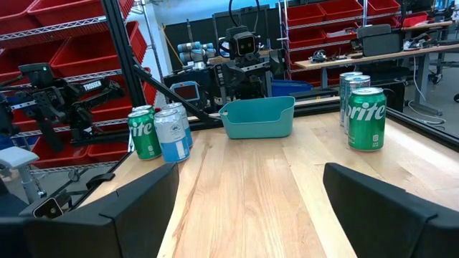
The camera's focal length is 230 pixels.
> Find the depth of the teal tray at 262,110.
~70.5 cm
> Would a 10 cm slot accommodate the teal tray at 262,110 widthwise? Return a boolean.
false
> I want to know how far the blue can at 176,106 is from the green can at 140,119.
~9.0 cm
